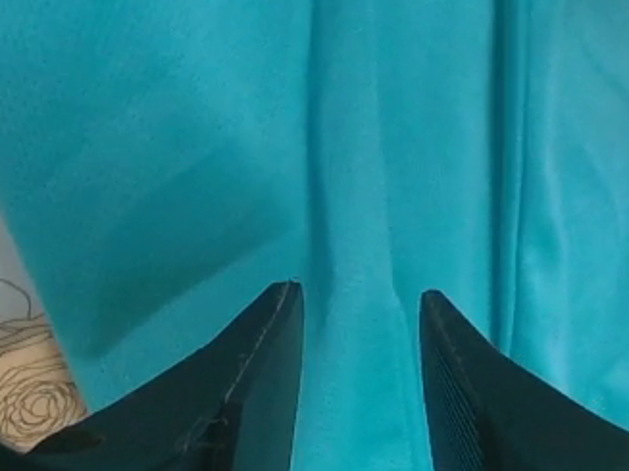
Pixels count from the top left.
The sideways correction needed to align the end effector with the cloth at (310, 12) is 9 mm left.
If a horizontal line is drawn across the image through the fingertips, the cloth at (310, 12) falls above it.
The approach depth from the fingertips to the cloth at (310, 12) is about 49 mm.
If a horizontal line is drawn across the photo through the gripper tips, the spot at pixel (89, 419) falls below it.
